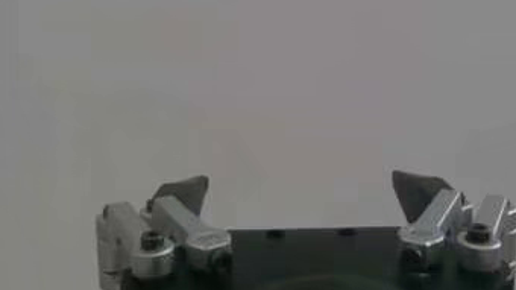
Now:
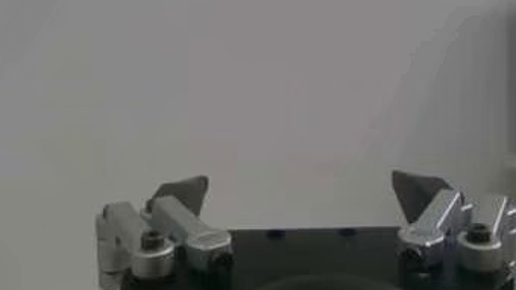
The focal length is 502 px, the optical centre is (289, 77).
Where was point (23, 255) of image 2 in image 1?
out of view
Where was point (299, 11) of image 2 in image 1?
[400, 107]
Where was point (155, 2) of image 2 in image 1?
[236, 102]
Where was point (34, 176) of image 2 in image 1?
out of view
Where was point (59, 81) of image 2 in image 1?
[130, 194]
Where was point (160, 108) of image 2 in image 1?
[240, 226]
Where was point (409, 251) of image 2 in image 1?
on the gripper
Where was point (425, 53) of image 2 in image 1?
out of view
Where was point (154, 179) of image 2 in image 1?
out of view
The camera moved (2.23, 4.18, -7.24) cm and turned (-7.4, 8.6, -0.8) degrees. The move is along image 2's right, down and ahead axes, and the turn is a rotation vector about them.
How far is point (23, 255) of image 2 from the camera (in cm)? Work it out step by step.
Same point in image 1: out of view, so can't triangulate
Depth ≈ 47.9 cm
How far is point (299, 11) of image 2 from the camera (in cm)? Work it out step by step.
Same point in image 1: (400, 107)
Lens distortion: small
Corrected for the turn = (400, 107) rotated by (7.4, -8.6, 0.8) degrees = (323, 43)
Shift in y = 43 - 11 = 32 px
Pixels from centre = 43 - 77 = -34 px
Depth = (focal length × move down - pixels from centre × move ahead) / shift = (502 × 4.18 - (-34) × (-7.24)) / 32 = (2098.36 - 246.16) / 32 = 1852.2 / 32 = 57.9 cm
